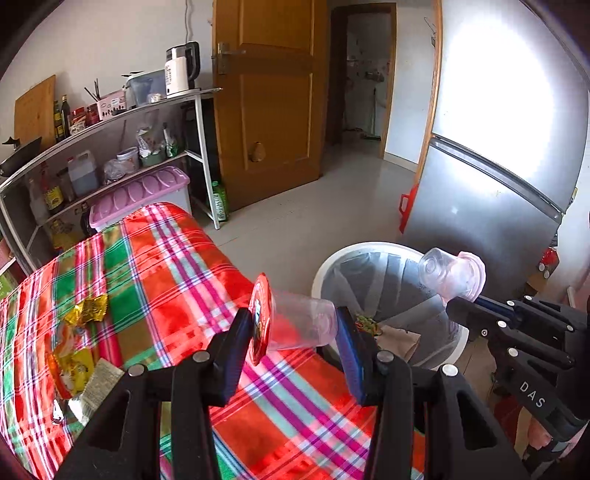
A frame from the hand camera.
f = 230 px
The straight-line distance between the wooden door seen at (x=273, y=92) and the spot at (x=333, y=199) is 30.8 in.
The camera is separated from the red lid seen at (x=261, y=320) by 3.8 in.
The estimated depth of the spot at (x=96, y=229) from the camera is 27.7 in.
Looking through the camera, the plaid tablecloth seen at (x=166, y=280) is about 9.4 in away.
The z-distance from the camera to the pink-lidded box seen at (x=144, y=194) is 33.4 in.
The straight-line distance between the pink-lidded box seen at (x=144, y=194) and the spot at (x=306, y=114) is 42.0 in.
